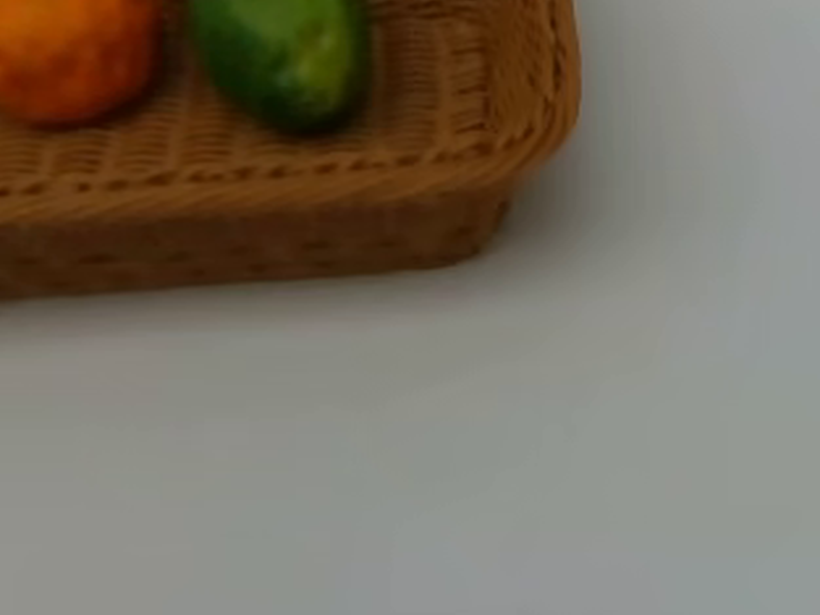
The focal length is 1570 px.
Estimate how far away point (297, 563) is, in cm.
45.4
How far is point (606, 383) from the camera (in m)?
0.495
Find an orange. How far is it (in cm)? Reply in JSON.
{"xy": [58, 14], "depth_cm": 57.0}
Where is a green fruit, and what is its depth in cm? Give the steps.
Location: (279, 19)
Opposite edges: (198, 44), (365, 11)
Apparent size = √((365 − 198)² + (44 − 11)²) = 170 px
True size ≈ 6.1 cm
Depth = focal length × true size ÷ apparent size = 1570 × 6.1 ÷ 170 = 56.3 cm
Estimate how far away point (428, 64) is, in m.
0.619
